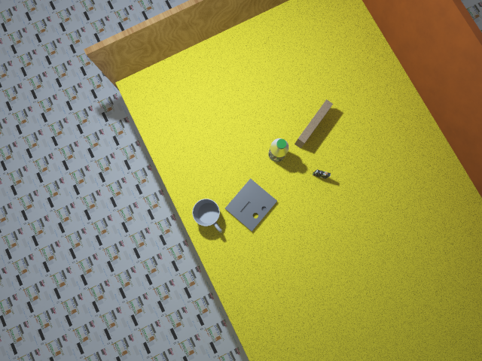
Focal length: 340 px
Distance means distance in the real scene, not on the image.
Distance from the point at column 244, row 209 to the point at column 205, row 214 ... 137 millimeters
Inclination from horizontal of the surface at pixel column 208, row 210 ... 0°
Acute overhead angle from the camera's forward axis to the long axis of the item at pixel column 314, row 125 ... 38°
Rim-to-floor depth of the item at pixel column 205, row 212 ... 76 millimeters
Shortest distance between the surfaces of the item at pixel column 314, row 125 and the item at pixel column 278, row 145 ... 45 millimeters
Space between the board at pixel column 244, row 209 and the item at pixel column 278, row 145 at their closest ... 97 millimeters
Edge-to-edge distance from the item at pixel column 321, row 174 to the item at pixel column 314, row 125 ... 96 millimeters
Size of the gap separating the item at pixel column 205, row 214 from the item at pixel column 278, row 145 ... 244 millimeters
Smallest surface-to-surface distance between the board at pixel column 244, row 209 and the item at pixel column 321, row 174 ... 155 millimeters
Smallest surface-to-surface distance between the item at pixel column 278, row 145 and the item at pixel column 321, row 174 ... 115 millimeters
